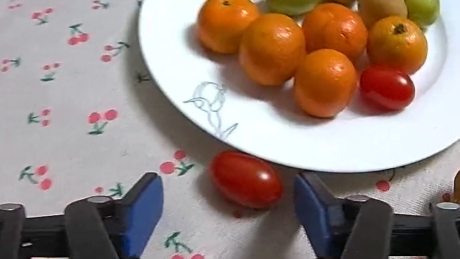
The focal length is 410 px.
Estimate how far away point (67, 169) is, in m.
0.178
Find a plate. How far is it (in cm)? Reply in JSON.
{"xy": [256, 119], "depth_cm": 17.9}
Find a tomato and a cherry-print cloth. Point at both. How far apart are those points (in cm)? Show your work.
Tomato: pixel (244, 179), depth ~ 15.6 cm
Cherry-print cloth: pixel (35, 102), depth ~ 20.2 cm
Offset in the image plane ~ 11.3 cm
Depth offset = 20.2 - 15.6 = 4.6 cm
Distance = sqrt(offset in the image plane**2 + depth offset**2) = sqrt(11.3**2 + 4.6**2) = 12.2 cm
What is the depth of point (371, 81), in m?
0.181
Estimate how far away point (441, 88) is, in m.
0.188
